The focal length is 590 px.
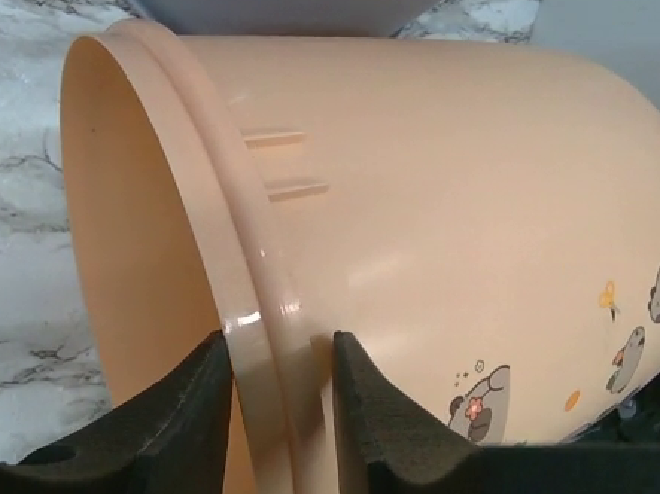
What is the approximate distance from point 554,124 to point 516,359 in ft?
0.298

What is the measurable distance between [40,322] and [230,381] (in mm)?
236

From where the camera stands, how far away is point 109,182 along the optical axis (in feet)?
0.887

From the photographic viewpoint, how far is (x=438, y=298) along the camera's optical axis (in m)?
0.173

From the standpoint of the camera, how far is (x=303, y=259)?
0.151 m

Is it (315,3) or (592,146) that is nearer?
(592,146)

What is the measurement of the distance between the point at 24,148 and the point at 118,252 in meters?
0.092

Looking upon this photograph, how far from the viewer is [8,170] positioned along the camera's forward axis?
1.022 feet

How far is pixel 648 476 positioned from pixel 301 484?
0.427ft

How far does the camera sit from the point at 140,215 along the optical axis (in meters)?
0.276

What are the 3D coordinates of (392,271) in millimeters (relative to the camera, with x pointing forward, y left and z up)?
(165, -17, -7)

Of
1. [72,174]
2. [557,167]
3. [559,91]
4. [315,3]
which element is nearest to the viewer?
[557,167]

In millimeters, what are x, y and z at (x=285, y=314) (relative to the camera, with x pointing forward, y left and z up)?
(143, 11, -17)

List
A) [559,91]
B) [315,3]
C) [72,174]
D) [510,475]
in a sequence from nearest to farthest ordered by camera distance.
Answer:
[510,475]
[559,91]
[72,174]
[315,3]

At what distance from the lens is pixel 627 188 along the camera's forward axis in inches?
9.13

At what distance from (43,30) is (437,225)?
26.3 cm

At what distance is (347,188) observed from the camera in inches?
6.48

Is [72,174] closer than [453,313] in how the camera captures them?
No

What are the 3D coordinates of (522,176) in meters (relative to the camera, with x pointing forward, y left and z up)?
(0.201, -0.065, 0.024)

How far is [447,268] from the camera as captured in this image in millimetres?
175

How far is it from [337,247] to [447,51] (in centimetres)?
11.6

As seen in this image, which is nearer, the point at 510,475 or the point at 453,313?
the point at 510,475

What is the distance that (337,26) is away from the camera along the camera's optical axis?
0.338 meters
